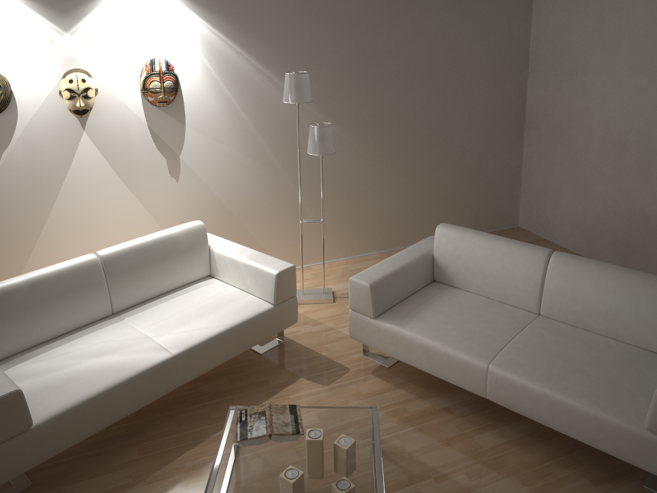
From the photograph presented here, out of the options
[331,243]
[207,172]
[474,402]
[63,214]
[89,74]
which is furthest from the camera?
[331,243]

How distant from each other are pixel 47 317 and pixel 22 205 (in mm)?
1172

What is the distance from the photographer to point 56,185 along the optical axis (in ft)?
13.2

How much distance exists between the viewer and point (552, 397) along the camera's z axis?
2811 mm

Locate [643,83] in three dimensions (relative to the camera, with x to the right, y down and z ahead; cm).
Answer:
(231, -118, 422)

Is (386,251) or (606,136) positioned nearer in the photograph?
(606,136)

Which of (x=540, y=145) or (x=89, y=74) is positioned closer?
(x=89, y=74)

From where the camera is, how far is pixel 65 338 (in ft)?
10.7

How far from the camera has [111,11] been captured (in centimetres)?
376

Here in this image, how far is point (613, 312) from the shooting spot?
3132mm

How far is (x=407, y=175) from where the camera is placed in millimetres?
5122

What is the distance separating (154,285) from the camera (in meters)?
3.64

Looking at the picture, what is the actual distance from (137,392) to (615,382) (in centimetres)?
223

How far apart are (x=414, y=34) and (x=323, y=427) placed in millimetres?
3231

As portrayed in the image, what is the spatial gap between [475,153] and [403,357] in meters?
2.61

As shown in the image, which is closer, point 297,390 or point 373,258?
point 297,390

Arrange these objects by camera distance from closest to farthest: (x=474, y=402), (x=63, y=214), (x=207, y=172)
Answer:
(x=474, y=402) < (x=63, y=214) < (x=207, y=172)

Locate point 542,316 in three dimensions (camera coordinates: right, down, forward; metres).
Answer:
(1.19, 0.38, 3.40)

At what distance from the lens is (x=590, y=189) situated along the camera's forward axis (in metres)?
4.91

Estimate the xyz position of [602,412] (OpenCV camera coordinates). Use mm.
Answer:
(1172, 700, 2680)

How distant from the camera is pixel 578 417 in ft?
9.02

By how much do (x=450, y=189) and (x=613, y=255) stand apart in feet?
4.64

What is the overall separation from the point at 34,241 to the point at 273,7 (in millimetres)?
2345
